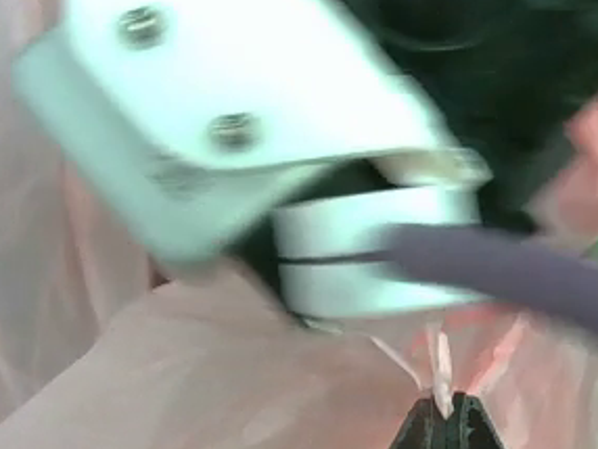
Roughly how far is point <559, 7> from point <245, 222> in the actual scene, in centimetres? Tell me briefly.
8.5 cm
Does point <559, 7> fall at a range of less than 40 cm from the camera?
yes
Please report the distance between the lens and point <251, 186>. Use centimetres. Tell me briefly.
Its depth is about 13.1 cm.
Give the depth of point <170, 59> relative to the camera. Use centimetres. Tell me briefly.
Depth: 13.1 cm.
